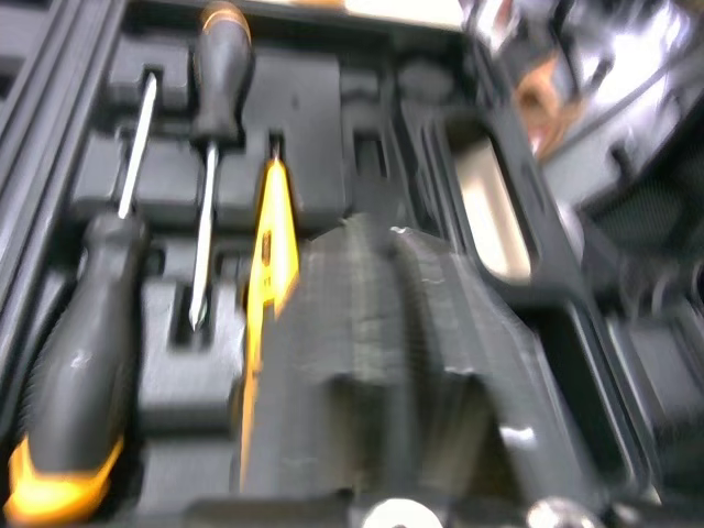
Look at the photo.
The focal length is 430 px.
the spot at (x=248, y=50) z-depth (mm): 192
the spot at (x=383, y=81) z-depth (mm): 220
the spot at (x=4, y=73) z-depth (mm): 164
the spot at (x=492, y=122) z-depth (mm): 202
